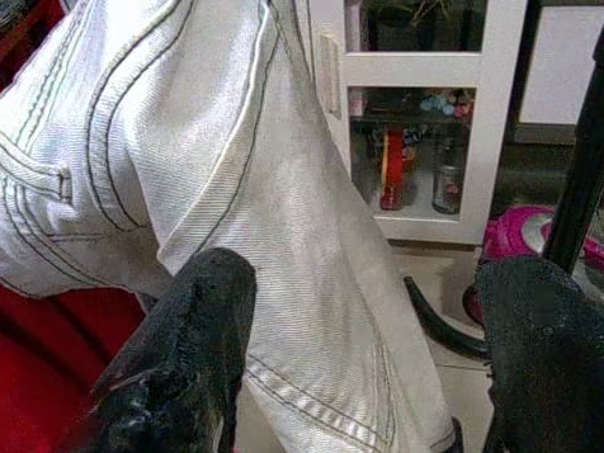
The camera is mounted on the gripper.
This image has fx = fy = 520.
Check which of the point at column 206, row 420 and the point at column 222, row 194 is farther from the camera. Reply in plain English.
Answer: Probably the point at column 222, row 194.
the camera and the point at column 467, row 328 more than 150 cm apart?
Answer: no
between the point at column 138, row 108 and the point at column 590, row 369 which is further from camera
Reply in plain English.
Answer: It's the point at column 138, row 108.
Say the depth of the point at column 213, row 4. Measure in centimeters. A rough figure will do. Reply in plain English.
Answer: I'd estimate 21 cm.
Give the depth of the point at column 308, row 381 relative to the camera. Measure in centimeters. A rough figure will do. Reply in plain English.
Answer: About 22 cm from the camera.
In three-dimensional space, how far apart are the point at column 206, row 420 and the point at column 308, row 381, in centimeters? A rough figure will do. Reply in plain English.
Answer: Roughly 16 cm in a straight line.
